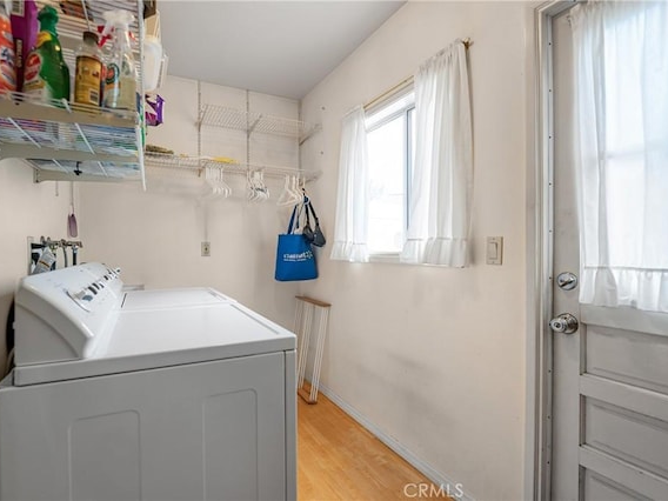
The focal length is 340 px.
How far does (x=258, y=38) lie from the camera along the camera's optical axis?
7.66 ft

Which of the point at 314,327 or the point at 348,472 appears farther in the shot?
the point at 314,327

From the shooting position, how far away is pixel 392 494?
176cm

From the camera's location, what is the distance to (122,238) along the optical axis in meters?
2.63

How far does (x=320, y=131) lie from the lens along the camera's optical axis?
9.77 ft

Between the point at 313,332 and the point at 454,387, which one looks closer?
the point at 454,387

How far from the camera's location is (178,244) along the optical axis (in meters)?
2.81

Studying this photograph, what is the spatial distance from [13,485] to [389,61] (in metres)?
2.43

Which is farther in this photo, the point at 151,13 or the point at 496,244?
the point at 496,244

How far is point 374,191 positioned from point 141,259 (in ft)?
6.21

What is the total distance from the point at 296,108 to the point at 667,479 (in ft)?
11.0

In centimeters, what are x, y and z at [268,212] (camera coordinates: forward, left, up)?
(316, 61, 35)

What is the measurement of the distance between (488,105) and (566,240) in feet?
2.23

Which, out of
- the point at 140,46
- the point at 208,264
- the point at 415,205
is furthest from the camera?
the point at 208,264

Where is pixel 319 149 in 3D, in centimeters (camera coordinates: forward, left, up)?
(300, 13, 88)

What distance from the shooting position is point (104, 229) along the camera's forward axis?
8.43 feet

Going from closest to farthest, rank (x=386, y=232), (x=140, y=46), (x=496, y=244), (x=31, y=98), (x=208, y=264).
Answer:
(x=31, y=98)
(x=140, y=46)
(x=496, y=244)
(x=386, y=232)
(x=208, y=264)

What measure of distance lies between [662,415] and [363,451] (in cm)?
153

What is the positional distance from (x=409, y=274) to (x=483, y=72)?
1068 mm

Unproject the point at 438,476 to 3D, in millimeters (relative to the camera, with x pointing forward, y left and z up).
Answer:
(1809, -538, -1177)

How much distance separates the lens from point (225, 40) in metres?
2.35

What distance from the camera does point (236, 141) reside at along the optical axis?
3054 mm

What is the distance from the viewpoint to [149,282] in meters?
2.71
